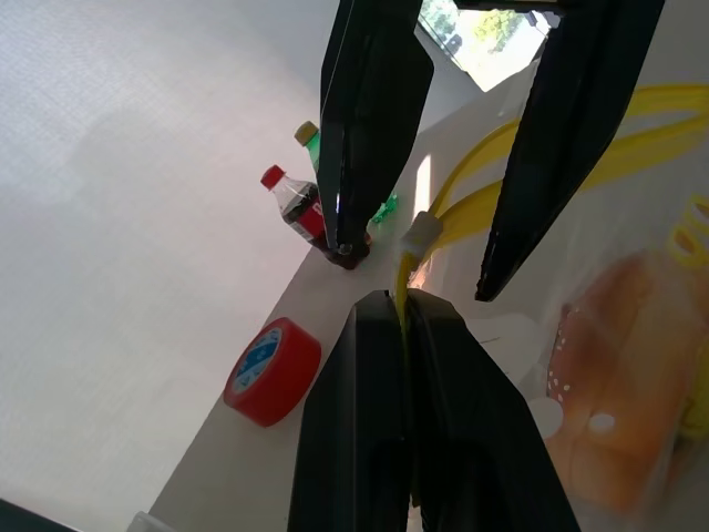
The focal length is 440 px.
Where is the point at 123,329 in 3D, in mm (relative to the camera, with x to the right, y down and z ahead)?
(-383, 101, 719)

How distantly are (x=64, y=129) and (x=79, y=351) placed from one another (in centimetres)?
34.7

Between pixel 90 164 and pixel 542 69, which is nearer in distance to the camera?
pixel 542 69

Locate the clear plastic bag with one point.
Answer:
(620, 366)

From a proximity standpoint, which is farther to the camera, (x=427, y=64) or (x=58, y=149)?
(x=58, y=149)

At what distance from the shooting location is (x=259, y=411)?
1.571ft

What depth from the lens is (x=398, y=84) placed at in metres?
0.104

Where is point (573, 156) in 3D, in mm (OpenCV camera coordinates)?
(42, -22, 85)

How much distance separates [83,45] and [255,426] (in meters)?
0.638

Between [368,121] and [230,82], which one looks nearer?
[368,121]

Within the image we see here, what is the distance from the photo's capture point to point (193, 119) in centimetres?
76.9

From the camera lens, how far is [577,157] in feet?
0.278

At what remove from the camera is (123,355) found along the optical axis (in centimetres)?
72.0

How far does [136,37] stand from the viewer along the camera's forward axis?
715mm

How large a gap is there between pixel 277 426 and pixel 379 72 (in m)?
0.458

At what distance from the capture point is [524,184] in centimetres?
8.9

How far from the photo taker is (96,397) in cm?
69.6
